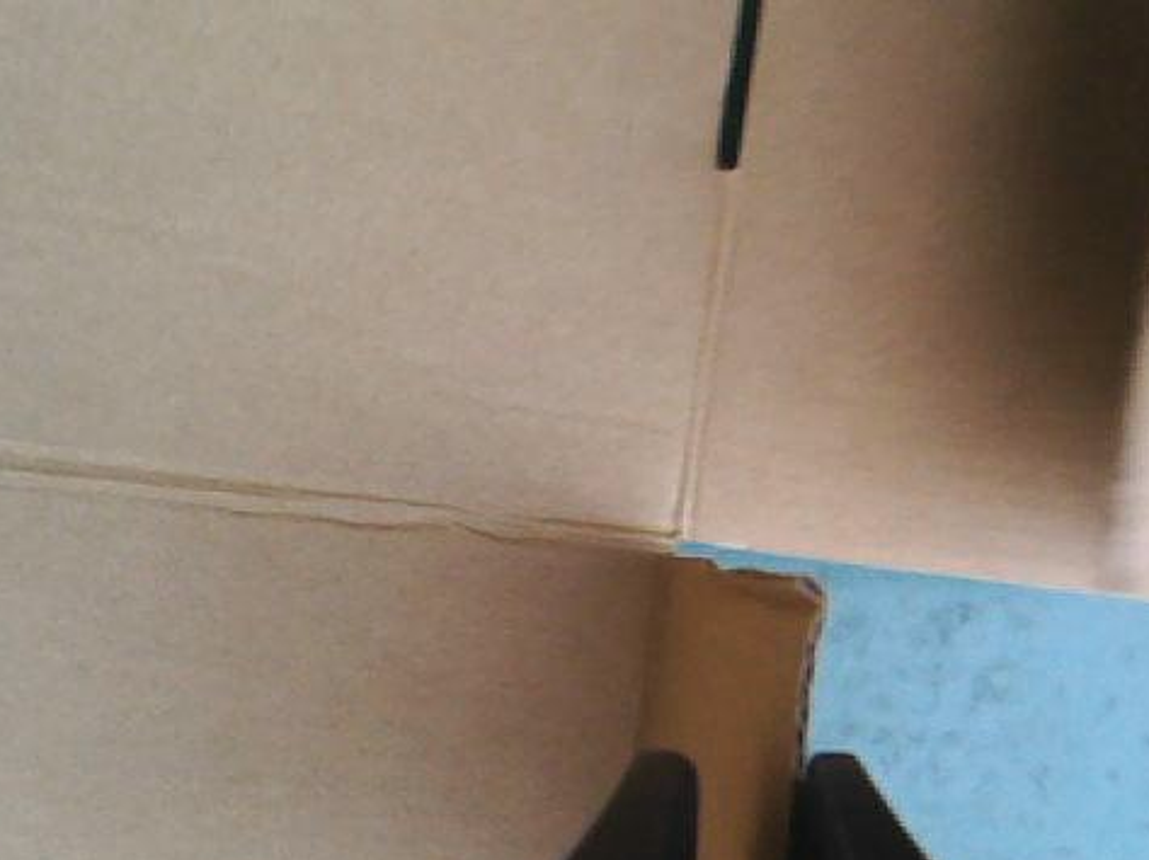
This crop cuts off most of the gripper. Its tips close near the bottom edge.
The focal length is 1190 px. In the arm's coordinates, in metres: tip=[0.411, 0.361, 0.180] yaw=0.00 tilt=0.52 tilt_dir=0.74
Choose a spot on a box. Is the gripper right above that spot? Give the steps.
Box: pixel (384, 325)
Going straight down, the gripper lands at: (555, 712)
Offset right in the image ≈ -0.027 m
Offset up in the image ≈ 0.060 m
Image right, in the arm's axes = (cos(yaw), sin(yaw)) = (cos(0.00), sin(0.00)) = (1.000, 0.000)
Image up, in the arm's axes = (-sin(yaw), cos(yaw)) = (0.000, 1.000)
Move = offset right * image right + offset up * image up = -0.027 * (1.000, 0.000) + 0.060 * (0.000, 1.000) = (-0.027, 0.060) m
New position = tip + move = (0.411, 0.361) + (-0.027, 0.060) = (0.384, 0.421) m
Distance to move = sqrt((-0.027)^2 + 0.060^2) = 0.066 m
Lined up (within 0.02 m)? 0.066 >= 0.02, so no
